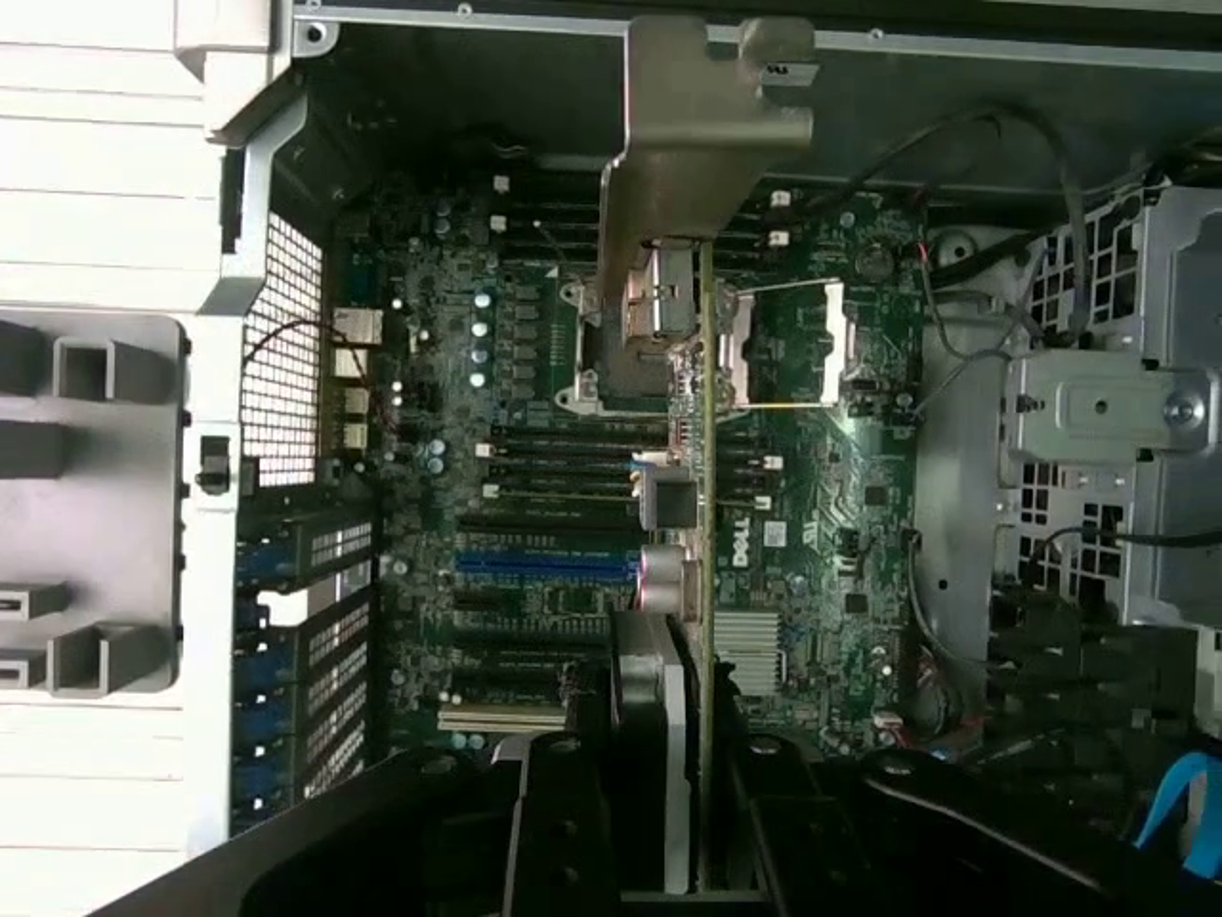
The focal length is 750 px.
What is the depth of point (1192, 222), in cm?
32.9
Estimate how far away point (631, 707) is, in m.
0.121
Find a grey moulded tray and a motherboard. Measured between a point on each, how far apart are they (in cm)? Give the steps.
Grey moulded tray: at (90, 383), depth: about 38.3 cm
Motherboard: at (506, 469), depth: about 39.2 cm
Offset across the image: about 21.8 cm
Depth offset = 39.2 - 38.3 = 0.9 cm
Total distance = sqrt(offset across the image^2 + depth offset^2) = sqrt(21.8^2 + 0.9^2) = 21.8 cm
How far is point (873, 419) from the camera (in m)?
0.402
